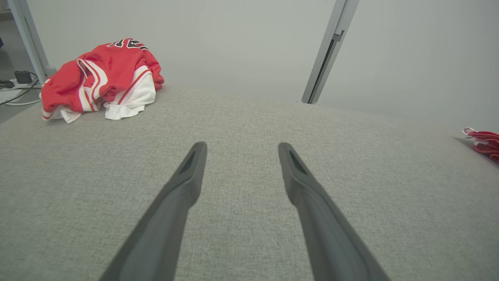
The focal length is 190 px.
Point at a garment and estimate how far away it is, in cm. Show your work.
Position in the image: (111, 78)
Edge pixels: (42, 100), (160, 69)
Apparent size = sqrt((160 - 42)^2 + (100 - 69)^2) = 122 px
Real size: about 18.6 cm
Distance from the camera = focal length * real size / apparent size = 190 * 18.6 / 122 = 29.0 cm
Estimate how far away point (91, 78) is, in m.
0.297
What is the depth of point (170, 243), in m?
0.060
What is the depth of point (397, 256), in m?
0.173
